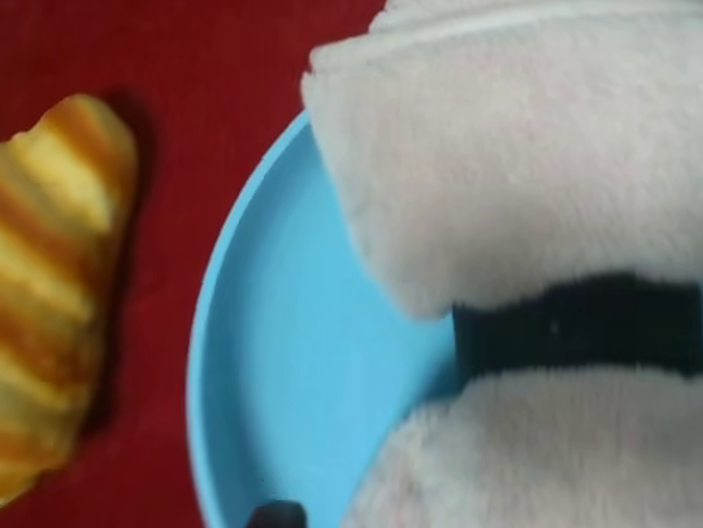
Input: Depth estimate for point column 162, row 101, please. (Unit: cm) Answer in JSON.
Output: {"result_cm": 26.4}
Input: The plate at column 292, row 351: less than 40 cm from camera? Answer in JSON.
Output: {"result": true}
Input: Estimate the real-world distance between point column 365, row 351 and the plate at column 292, row 351. (Unit: cm) Answer in JSON.
Output: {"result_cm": 1.8}
Input: Where along the depth axis is point column 2, row 522, counting from the camera? (Unit: cm) Answer in JSON.
Output: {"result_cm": 24.8}
Input: From this vantage point, how far off is point column 376, row 385? (Unit: cm) Answer in JSON.
Output: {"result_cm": 23.2}
